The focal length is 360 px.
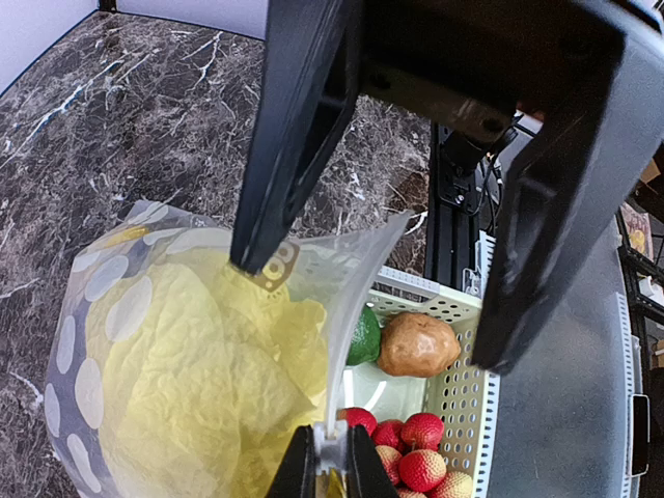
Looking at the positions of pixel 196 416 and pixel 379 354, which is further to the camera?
pixel 379 354

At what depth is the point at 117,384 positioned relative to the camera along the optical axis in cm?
10.7

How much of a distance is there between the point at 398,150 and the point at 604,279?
0.48 meters

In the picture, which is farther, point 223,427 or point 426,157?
point 426,157

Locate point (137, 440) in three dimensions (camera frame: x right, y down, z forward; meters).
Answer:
(-0.063, 0.064, 0.097)

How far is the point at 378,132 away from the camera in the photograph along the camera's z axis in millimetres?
520

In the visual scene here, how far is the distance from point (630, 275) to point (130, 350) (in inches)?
34.29

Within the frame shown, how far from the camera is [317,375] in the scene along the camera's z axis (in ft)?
0.35

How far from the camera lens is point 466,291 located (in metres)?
0.42

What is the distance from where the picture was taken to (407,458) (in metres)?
0.25

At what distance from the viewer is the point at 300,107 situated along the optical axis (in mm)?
67

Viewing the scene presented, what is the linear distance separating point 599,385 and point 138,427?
0.63 m

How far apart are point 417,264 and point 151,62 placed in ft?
1.67

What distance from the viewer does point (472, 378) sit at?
312 millimetres

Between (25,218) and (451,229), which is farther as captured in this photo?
(451,229)

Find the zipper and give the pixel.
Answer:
(342, 354)

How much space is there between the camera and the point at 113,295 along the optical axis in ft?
0.44

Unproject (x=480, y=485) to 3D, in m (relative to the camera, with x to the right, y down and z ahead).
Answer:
(0.183, 0.272, 0.323)
